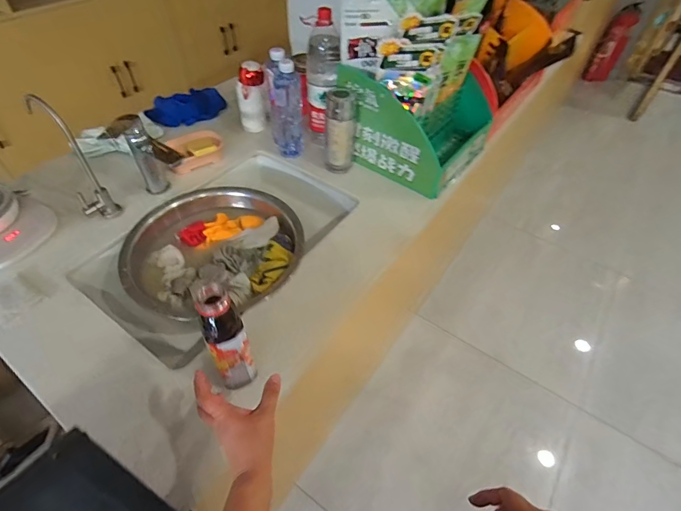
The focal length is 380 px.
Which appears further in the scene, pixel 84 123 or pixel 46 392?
pixel 84 123

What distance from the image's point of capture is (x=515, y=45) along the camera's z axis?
4.393 ft

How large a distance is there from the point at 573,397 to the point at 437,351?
53.8 cm

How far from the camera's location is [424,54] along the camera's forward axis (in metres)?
0.79

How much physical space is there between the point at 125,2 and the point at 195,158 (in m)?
1.18

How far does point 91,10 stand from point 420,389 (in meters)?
1.98

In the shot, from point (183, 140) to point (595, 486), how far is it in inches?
63.38

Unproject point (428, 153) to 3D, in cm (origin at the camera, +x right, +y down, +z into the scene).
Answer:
(19.6, -22.7, 85.5)

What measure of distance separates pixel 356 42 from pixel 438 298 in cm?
123.3

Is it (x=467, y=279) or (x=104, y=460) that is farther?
(x=467, y=279)

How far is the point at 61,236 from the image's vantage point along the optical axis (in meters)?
0.77

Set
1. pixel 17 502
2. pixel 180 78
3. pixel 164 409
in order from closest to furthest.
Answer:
1. pixel 17 502
2. pixel 164 409
3. pixel 180 78

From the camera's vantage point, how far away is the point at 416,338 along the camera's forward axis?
1.53m

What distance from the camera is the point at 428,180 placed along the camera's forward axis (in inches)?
35.10

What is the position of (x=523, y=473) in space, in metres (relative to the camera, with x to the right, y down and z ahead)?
(0.596, 0.709, 1.248)

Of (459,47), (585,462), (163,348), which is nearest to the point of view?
(163,348)

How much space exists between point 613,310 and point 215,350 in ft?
6.20

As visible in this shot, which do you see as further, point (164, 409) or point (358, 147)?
point (358, 147)

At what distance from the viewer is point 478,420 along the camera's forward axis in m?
1.35

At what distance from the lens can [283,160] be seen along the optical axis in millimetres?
1005

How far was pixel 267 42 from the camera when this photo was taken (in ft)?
7.80

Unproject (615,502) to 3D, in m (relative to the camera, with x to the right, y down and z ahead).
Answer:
(0.844, 0.757, 1.177)

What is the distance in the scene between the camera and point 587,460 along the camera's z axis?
1.25m
